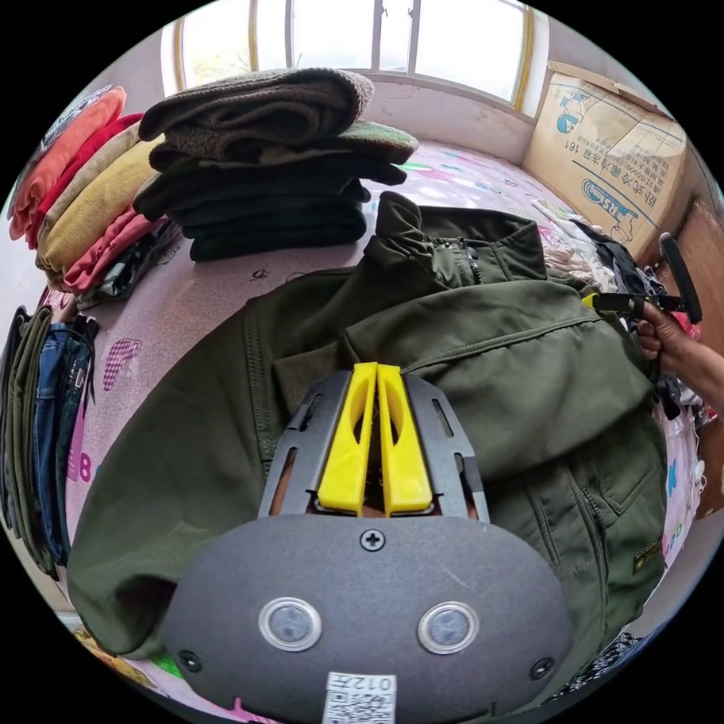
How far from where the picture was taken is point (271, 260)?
31.8 centimetres

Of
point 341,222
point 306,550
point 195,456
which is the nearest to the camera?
point 306,550

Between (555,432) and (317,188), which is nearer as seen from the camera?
(555,432)

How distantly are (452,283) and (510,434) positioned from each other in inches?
7.06

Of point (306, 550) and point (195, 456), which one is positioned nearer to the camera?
point (306, 550)

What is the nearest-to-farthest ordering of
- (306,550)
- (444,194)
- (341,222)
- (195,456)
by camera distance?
(306,550)
(195,456)
(341,222)
(444,194)

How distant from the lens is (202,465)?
0.148 meters

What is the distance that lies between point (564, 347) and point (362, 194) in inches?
13.70

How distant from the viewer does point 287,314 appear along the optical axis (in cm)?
21.6

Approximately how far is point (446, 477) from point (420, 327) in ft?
0.568

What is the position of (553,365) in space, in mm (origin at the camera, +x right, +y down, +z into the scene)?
(218, 1, 198)

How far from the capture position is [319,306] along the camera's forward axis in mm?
228

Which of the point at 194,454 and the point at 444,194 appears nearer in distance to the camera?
the point at 194,454

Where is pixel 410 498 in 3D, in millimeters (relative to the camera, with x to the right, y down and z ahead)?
(15, 42, 60)

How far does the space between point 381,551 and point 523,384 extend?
8.63 inches

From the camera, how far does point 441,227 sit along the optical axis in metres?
0.300

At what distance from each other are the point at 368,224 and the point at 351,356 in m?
0.313

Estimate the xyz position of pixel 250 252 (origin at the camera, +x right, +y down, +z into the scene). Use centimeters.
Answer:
(-18.8, -18.5, 32.7)

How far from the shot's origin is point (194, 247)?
0.296 m

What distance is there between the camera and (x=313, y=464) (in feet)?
0.230

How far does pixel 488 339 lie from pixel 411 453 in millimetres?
193

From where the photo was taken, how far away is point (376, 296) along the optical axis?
22.9cm

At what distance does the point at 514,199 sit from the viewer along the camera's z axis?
0.563 meters
